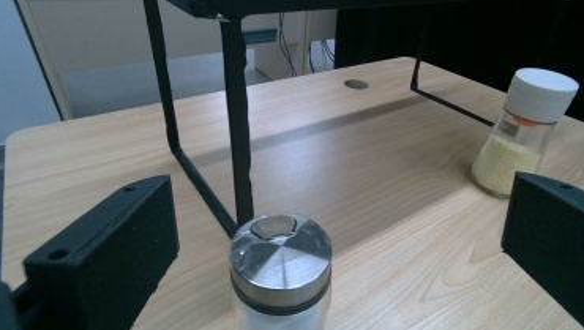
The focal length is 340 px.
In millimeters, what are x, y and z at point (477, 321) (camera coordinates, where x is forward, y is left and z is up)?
(317, -176, -148)

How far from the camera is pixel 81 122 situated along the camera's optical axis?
62.2 centimetres

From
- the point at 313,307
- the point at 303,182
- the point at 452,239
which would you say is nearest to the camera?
the point at 313,307

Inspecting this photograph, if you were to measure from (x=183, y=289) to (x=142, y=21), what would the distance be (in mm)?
1524

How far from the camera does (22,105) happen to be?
1407 mm

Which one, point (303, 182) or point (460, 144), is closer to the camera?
point (303, 182)

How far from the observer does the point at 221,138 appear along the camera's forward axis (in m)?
0.594

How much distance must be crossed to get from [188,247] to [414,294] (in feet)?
0.805

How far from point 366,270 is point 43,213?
0.388 meters

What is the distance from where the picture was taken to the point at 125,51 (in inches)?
61.53

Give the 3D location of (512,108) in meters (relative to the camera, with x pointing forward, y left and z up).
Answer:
(0.412, -0.272, 0.070)

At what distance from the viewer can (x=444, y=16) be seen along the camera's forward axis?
4.636 feet

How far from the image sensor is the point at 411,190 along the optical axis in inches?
19.15

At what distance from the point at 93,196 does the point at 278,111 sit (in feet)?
1.203

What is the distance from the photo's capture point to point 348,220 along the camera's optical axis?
0.430m

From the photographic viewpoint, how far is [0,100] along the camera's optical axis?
1359 millimetres

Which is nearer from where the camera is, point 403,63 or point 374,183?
point 374,183

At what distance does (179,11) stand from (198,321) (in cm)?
161.4

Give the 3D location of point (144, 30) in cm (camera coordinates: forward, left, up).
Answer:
(156.1, 66.5, 60.6)

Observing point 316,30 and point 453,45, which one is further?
point 316,30

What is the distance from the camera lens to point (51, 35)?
138.5 cm

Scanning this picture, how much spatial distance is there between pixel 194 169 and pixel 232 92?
25.2 cm

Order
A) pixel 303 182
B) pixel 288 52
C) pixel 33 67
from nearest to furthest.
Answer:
pixel 303 182 < pixel 33 67 < pixel 288 52
